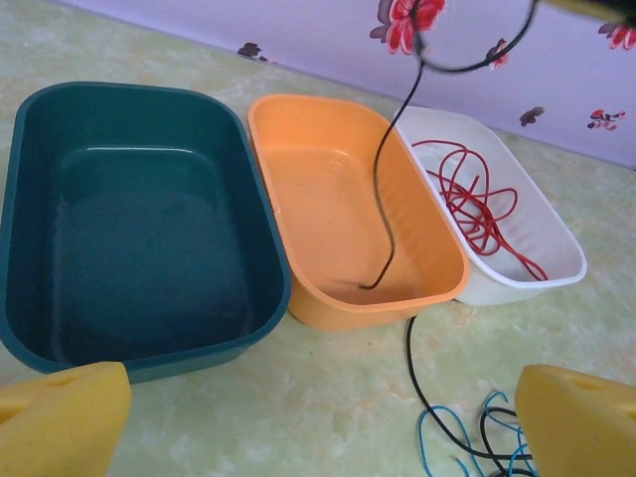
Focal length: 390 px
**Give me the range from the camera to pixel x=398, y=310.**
It's roughly 28.7 centimetres from the lens.

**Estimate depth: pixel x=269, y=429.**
26.6 centimetres or so.

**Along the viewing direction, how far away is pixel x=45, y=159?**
I'd estimate 30.2 centimetres.

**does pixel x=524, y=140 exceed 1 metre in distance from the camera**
No.

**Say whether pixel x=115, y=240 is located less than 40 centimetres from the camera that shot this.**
Yes.

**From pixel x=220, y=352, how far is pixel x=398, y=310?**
approx 13.2 centimetres

